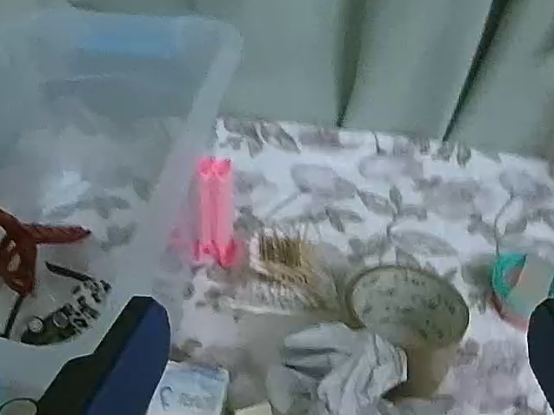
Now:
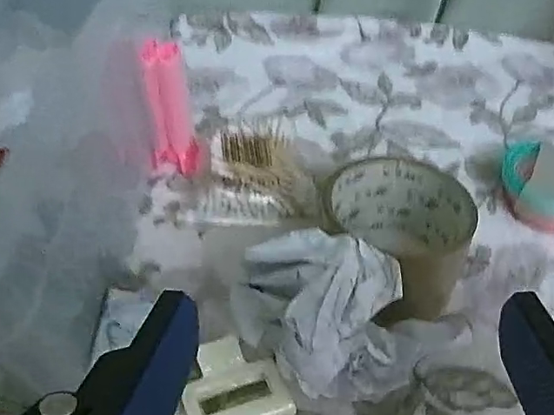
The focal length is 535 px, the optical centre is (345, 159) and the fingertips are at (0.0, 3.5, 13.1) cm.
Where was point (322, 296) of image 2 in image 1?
[347, 376]
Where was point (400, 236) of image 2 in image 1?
[404, 330]
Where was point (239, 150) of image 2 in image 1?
[274, 251]
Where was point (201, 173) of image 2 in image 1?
[239, 267]
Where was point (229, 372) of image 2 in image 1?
out of view
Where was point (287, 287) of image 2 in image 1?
[318, 368]
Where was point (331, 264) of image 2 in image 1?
[354, 353]
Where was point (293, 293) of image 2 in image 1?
[323, 373]
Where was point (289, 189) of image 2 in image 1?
[313, 286]
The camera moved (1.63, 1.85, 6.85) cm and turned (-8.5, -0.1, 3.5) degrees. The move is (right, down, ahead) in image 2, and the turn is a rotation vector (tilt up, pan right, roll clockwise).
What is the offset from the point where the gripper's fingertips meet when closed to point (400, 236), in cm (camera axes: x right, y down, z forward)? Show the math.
Same point in image 1: (404, 330)
Lens distortion: too large to triangulate
Depth ≈ 34.0 cm
Right of the camera = (x - centre x) × depth / focal length = (400 - 345) × 34.0 / 535 = 3.5 cm
Down from the camera = (y - centre y) × depth / focal length = (236 - 159) × 34.0 / 535 = 4.9 cm
From the fingertips = (right, down, depth) - fingertips = (3.5, 4.9, 34.0) - (0.0, 3.5, 13.1) = (3.5, 1.4, 20.9) cm
Between the fingers? no
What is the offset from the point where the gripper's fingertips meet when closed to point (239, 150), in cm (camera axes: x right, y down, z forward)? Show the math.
Same point in image 1: (274, 251)
Lens distortion: small
Without the rotation = (274, 251) rotated by (8.5, 0.1, -3.5) degrees = (279, 175)
Parallax in x = 279 - 239 = 40 px
Pixels from centre = 279 - 345 = -66 px
Depth = (focal length × move right - pixels from centre × move ahead) / parallax = (535 × 1.63 - (-66) × 6.85) / 40 = (872.05 - (-452.1)) / 40 = 1324.15 / 40 = 33.1 cm
Right of the camera = (x - centre x) × depth / focal length = (239 - 345) × 33.1 / 535 = -6.6 cm
Down from the camera = (y - centre y) × depth / focal length = (150 - 159) × 33.1 / 535 = -0.6 cm
From the fingertips = (right, down, depth) - fingertips = (-6.6, -0.6, 33.1) - (0.0, 3.5, 13.1) = (-6.6, -4.1, 20.0) cm
Between the fingers? no
